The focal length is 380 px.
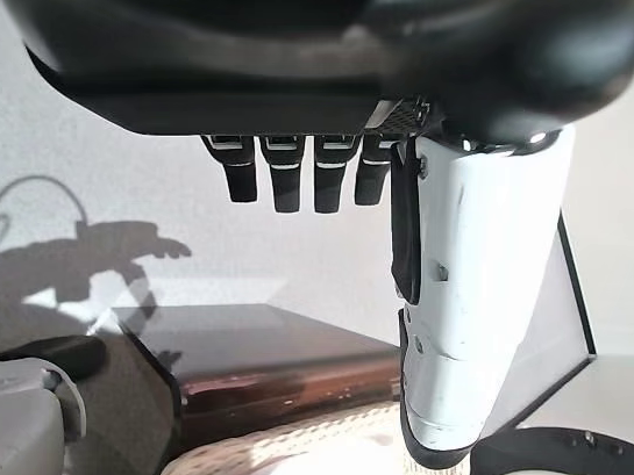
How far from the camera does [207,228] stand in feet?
2.23

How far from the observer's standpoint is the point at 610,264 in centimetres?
136.9

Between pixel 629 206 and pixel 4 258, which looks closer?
pixel 4 258

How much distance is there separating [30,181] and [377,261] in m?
0.70

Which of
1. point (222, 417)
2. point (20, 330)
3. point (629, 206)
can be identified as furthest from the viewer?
point (629, 206)

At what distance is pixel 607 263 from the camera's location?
53.98 inches

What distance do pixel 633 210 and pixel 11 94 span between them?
169.8 cm

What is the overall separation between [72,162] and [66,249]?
13.5 cm

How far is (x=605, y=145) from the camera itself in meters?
1.29

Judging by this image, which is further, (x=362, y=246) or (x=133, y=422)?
(x=362, y=246)

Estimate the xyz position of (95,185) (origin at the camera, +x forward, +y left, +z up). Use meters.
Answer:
(0.584, 0.346, 0.082)

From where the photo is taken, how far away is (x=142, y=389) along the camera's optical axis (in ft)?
1.90

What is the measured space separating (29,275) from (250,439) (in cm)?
43.9

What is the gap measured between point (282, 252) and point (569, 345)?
4.110ft

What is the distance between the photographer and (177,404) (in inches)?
10.86

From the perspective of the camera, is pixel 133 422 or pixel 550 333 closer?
pixel 133 422

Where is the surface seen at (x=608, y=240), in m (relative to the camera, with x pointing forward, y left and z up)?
(1.355, -1.045, -0.012)

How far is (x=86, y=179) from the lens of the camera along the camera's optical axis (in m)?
0.58

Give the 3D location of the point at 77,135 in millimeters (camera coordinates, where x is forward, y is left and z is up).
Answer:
(579, 372, 159)

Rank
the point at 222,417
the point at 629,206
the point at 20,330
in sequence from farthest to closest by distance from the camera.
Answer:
the point at 629,206, the point at 20,330, the point at 222,417

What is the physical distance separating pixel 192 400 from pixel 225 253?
1.410 feet

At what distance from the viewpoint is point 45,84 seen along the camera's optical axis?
56.4cm

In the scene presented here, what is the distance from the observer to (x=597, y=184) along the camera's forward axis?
133.5cm
